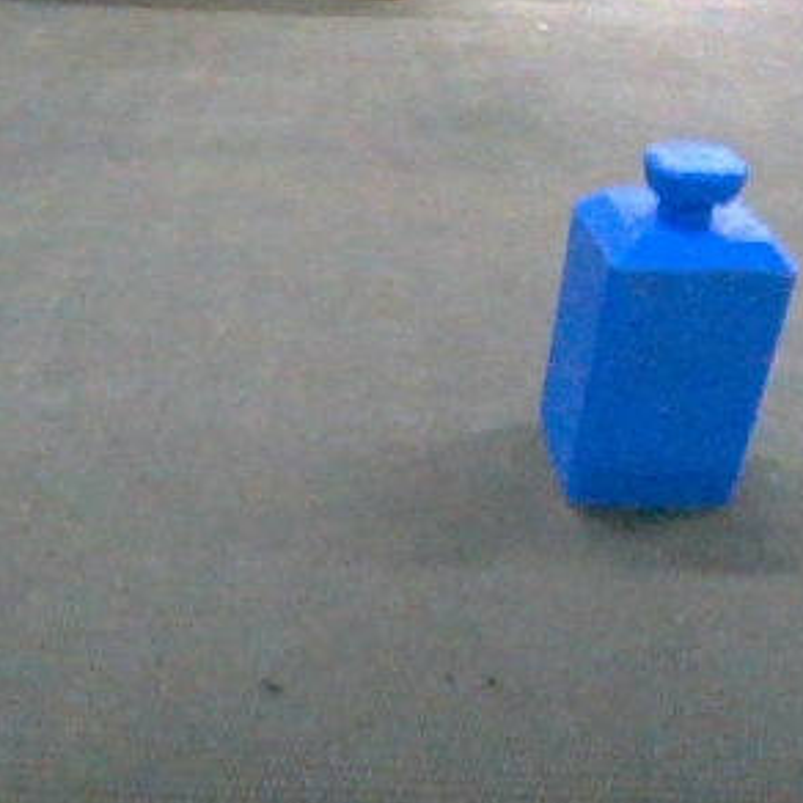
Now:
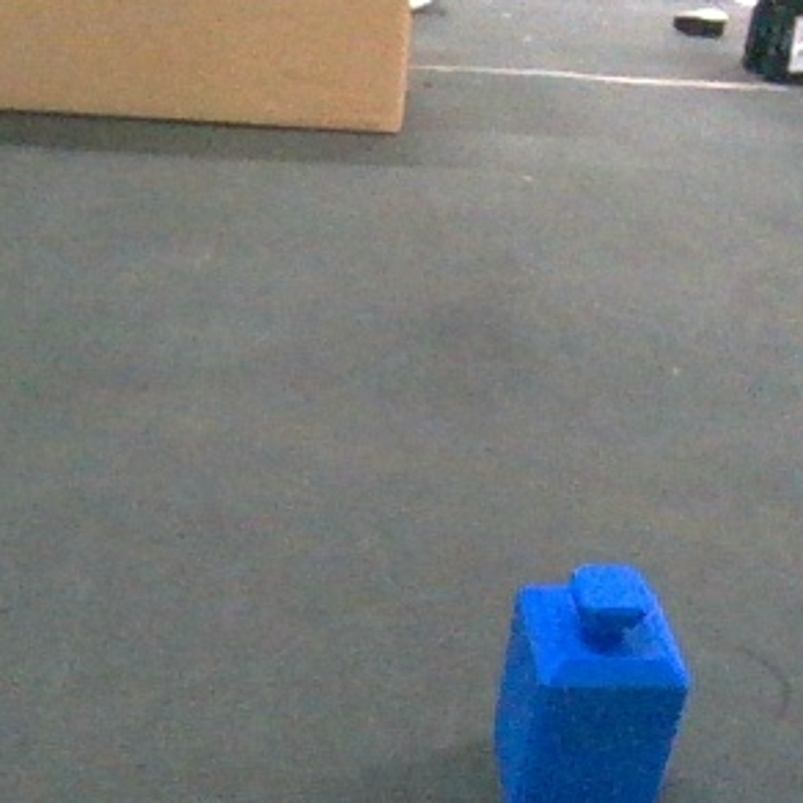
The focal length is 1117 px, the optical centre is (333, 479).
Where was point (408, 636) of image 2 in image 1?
[433, 340]
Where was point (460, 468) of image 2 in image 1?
[486, 219]
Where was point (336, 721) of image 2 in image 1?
[351, 407]
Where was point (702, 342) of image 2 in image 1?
[745, 139]
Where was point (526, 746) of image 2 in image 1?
[590, 367]
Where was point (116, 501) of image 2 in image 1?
[95, 238]
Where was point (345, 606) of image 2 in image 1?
[358, 316]
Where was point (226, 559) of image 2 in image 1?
[220, 280]
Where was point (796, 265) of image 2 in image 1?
out of view
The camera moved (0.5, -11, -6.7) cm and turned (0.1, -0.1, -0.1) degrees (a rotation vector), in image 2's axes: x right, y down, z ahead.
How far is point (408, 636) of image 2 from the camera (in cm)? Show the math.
Same point in image 1: (433, 340)
Lens distortion: small
With the camera's turn undone = (433, 340) rotated by (-0.1, 0.1, 0.1) degrees = (435, 342)
Parallax in y = 342 − 636 = -294 px
Pixels from centre = 342 − 479 = -137 px
Depth = (focal length × move down − pixels from centre × move ahead) ÷ parallax = (1117 × (-11) − (-137) × (-6.7)) ÷ (-294) = (-12287 − 917.9) ÷ (-294) = -13204.9 ÷ (-294) = 44.9 cm
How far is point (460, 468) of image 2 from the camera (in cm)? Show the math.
Same point in image 1: (486, 219)
Lens distortion: small
With the camera's turn undone = (486, 219) rotated by (-0.1, 0.1, 0.1) degrees = (488, 221)
Parallax in y = 221 − 468 = -247 px
Pixels from centre = 221 − 479 = -258 px
Depth = (focal length × move down − pixels from centre × move ahead) ÷ parallax = (1117 × (-11) − (-258) × (-6.7)) ÷ (-247) = (-12287 − 1728.6) ÷ (-247) = -14015.6 ÷ (-247) = 56.7 cm
